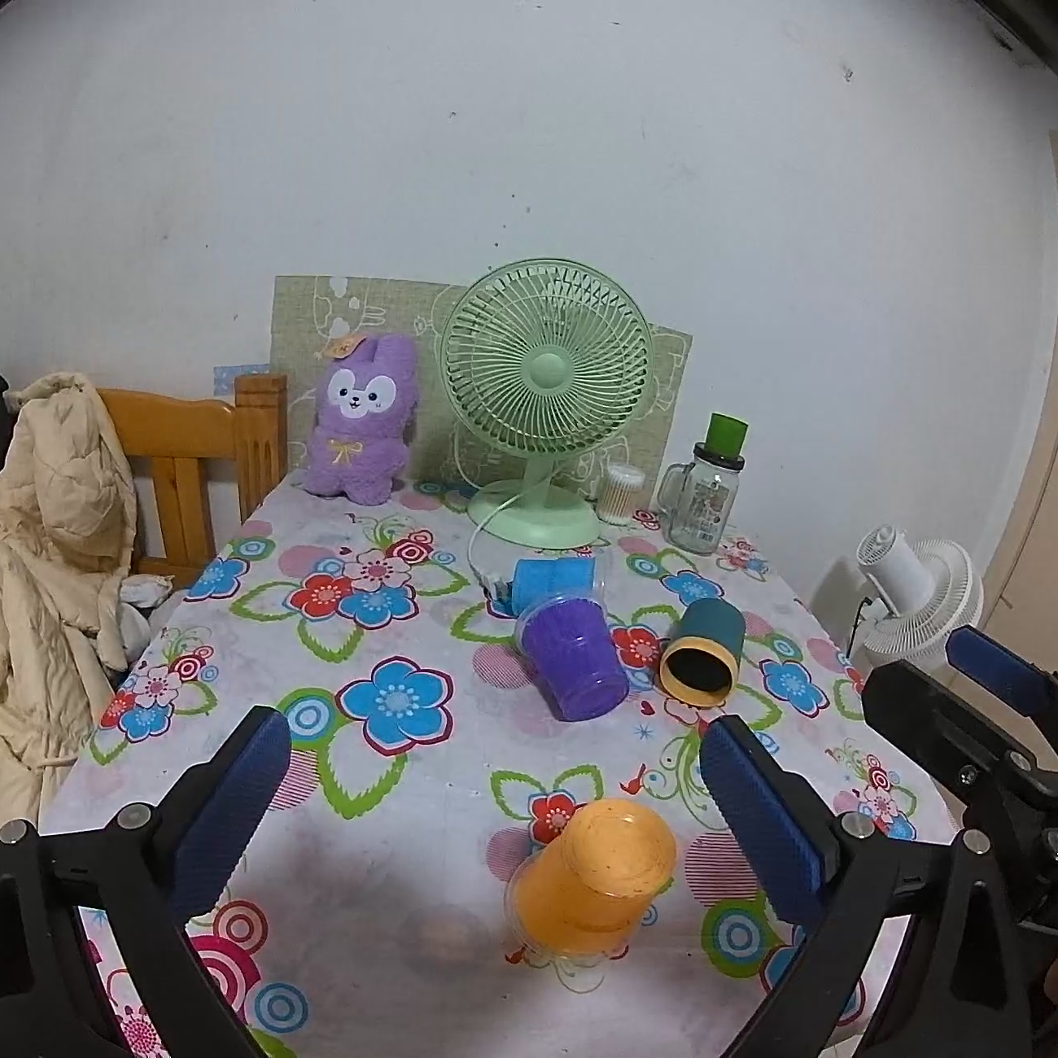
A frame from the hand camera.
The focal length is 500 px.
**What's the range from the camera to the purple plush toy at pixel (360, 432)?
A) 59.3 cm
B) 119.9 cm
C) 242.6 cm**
A) 59.3 cm

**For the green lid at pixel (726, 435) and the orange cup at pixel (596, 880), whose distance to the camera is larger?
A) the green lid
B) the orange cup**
A) the green lid

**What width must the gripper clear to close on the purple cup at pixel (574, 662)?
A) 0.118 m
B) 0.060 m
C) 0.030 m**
B) 0.060 m

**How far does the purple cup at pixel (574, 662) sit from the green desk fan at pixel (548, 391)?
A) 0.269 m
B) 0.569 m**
A) 0.269 m

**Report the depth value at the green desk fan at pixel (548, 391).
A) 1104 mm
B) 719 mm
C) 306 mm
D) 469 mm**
D) 469 mm

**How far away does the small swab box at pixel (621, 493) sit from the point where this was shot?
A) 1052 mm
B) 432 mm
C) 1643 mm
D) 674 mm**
D) 674 mm

